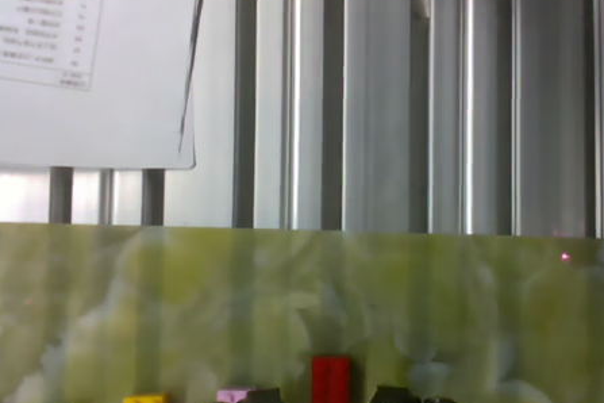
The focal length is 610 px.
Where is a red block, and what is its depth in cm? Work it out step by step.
Location: (330, 367)
Endpoints: (312, 387), (349, 387)
Size in pixels = 349 - 312 = 37 px
True size ≈ 1.6 cm
Distance from the camera = focal length * true size / size in pixels = 610 * 1.6 / 37 = 26.4 cm
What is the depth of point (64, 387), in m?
0.263
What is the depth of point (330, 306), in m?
0.270
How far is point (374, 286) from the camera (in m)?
0.271
